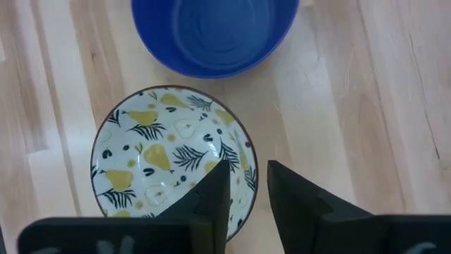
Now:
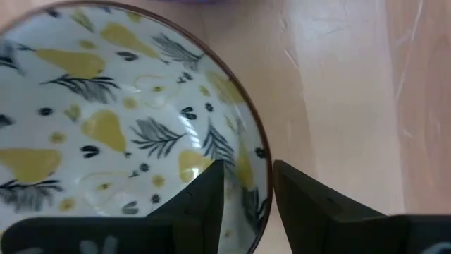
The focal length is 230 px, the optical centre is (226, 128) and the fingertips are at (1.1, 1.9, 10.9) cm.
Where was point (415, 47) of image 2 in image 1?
[348, 103]
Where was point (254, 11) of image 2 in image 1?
[256, 81]
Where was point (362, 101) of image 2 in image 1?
[321, 134]
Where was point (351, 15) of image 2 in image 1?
[311, 82]
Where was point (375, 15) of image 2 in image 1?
[324, 83]
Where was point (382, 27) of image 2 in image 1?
[329, 89]
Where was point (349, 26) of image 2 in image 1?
[310, 88]
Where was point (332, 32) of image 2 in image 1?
[301, 92]
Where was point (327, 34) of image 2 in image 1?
[298, 93]
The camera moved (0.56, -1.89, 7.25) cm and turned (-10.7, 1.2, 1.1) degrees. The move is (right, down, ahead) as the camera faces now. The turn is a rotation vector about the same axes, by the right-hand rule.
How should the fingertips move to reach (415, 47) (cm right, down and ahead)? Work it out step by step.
Match in image 1: (348, 103)
Lens distortion: small
With the camera's turn undone = (348, 103) rotated by (10.7, -1.2, -1.1) degrees = (346, 56)
Shift in x = 346 − 415 = -69 px
Pixels from centre = 346 − 226 = 120 px
Depth = (focal length × move right − pixels from centre × move ahead) / shift = (230 × 0.56 − 120 × 7.25) / (-69) = (128.8 − 870) / (-69) = -741.2 / (-69) = 10.7 cm
Right of the camera = (x − centre x) × depth / focal length = (415 − 226) × 10.7 / 230 = 8.8 cm
Down from the camera = (y − centre y) × depth / focal length = (47 − 128) × 10.7 / 230 = -3.8 cm
From the fingertips = (right, down, depth) − fingertips = (8.8, -3.8, 10.7) − (1.1, 1.9, 10.9) = (7.7, -5.7, -0.2) cm
Between the fingers? no
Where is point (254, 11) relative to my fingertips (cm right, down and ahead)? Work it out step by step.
Match in image 1: (256, 81)
Lens distortion: small
With the camera's turn undone = (256, 81) rotated by (10.7, -1.2, -1.1) degrees = (251, 34)
Shift in y = 34 − 11 = 23 px
Pixels from centre = 34 − 128 = -94 px
Depth = (focal length × move down − pixels from centre × move ahead) / shift = (230 × (-1.89) − (-94) × 7.25) / 23 = (-434.7 − (-681.5)) / 23 = 246.8 / 23 = 10.7 cm
Right of the camera = (x − centre x) × depth / focal length = (254 − 226) × 10.7 / 230 = 1.3 cm
Down from the camera = (y − centre y) × depth / focal length = (11 − 128) × 10.7 / 230 = -5.4 cm
From the fingertips = (right, down, depth) − fingertips = (1.3, -5.4, 10.7) − (1.1, 1.9, 10.9) = (0.2, -7.3, -0.2) cm
Between the fingers? no
